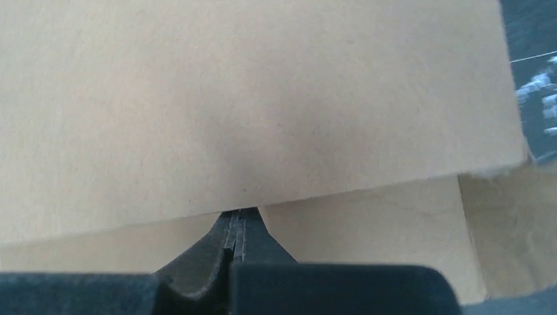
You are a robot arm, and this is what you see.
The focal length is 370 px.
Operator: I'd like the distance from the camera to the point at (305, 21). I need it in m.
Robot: 0.121
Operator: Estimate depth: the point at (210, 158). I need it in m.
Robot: 0.123
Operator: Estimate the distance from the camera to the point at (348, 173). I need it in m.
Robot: 0.117
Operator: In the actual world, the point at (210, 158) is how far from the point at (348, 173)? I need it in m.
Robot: 0.046
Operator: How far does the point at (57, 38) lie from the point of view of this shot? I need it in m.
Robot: 0.130
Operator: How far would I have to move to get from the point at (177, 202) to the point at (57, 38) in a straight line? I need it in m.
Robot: 0.076
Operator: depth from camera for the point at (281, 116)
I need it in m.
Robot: 0.120
